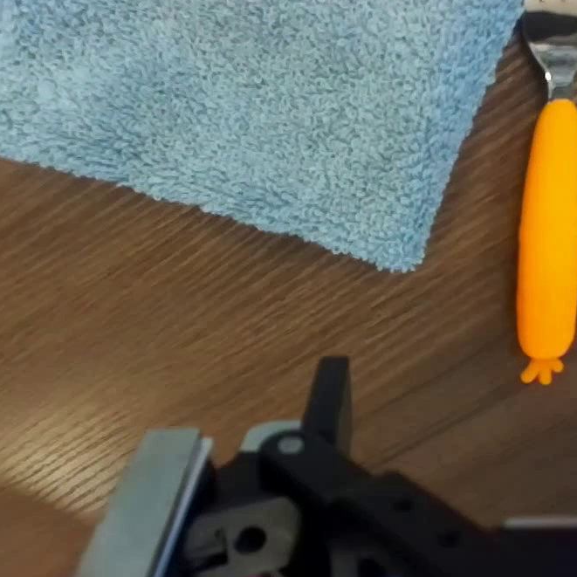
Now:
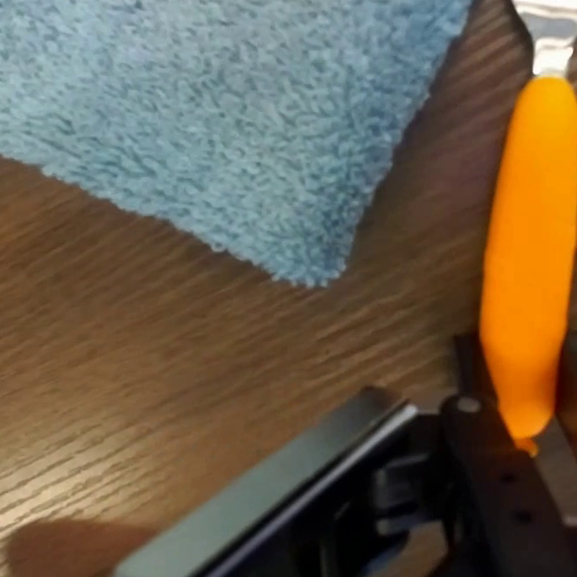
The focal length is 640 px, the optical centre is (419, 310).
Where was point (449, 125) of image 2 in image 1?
[472, 142]
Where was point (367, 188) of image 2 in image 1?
[439, 199]
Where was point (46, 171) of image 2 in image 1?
[205, 208]
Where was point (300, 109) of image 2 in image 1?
[394, 149]
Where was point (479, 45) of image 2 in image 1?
[491, 84]
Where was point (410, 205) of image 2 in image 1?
[447, 202]
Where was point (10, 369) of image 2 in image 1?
[139, 357]
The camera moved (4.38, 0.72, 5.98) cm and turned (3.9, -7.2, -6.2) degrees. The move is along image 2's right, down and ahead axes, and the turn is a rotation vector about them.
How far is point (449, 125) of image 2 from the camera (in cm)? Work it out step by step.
In image 1: (472, 142)
Lens distortion: small
Without the rotation = (472, 142) rotated by (-3.9, 7.2, 6.2) degrees = (568, 196)
Parallax in x = 568 - 449 = 119 px
Pixels from centre = 568 - 419 = 149 px
Depth = (focal length · move right - pixels from centre · move ahead) / parallax = (640 · 4.38 - 149 · 5.98) / 119 = (2803.2 - 891.02) / 119 = 1912.18 / 119 = 16.1 cm
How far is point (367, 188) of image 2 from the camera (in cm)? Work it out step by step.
In image 1: (439, 199)
Lens distortion: small
Without the rotation = (439, 199) rotated by (-3.9, 7.2, 6.2) degrees = (529, 249)
Parallax in x = 529 - 367 = 162 px
Pixels from centre = 529 - 419 = 110 px
Depth = (focal length · move right - pixels from centre · move ahead) / parallax = (640 · 4.38 - 110 · 5.98) / 162 = (2803.2 - 657.8) / 162 = 2145.4 / 162 = 13.2 cm
